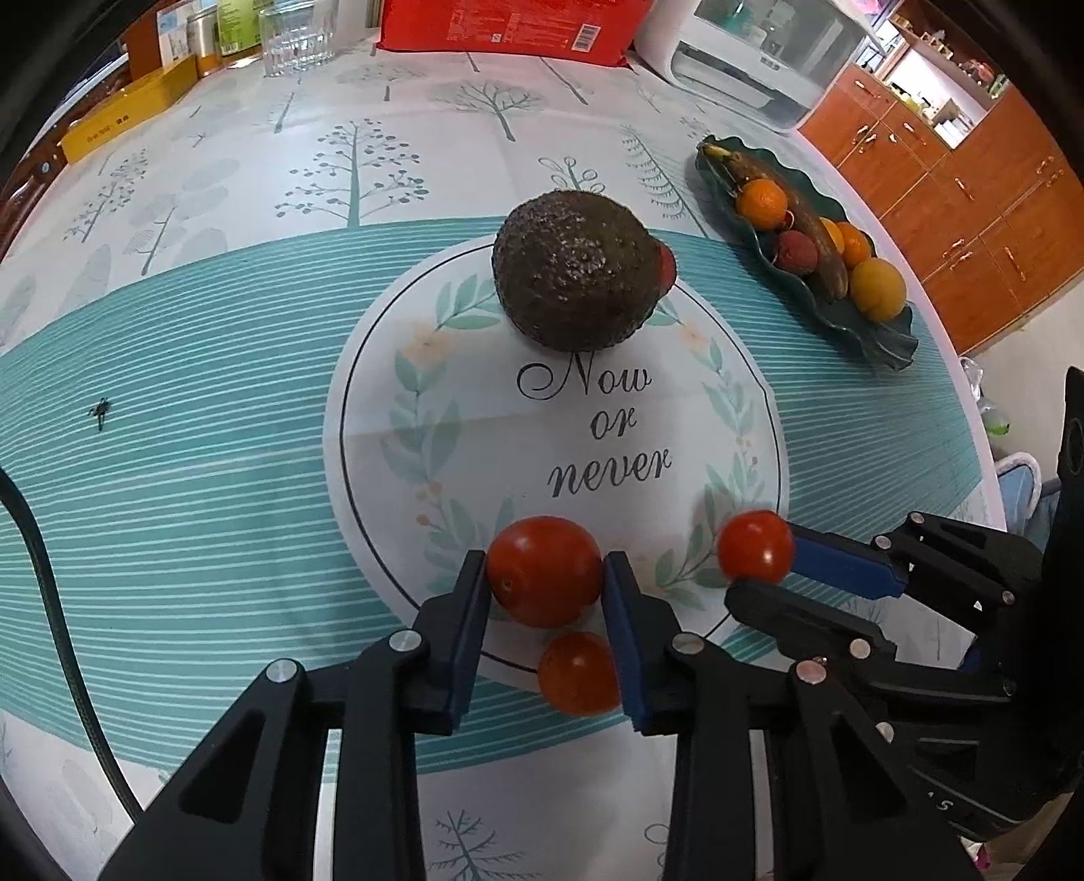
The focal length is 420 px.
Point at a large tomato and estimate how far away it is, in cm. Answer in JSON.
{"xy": [543, 564], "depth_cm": 10.5}
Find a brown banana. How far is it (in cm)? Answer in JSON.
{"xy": [830, 280], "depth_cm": 20.6}
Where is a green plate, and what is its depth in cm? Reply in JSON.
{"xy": [889, 343], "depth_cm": 23.3}
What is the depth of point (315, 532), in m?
0.122
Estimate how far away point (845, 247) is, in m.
0.244
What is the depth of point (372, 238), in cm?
16.3
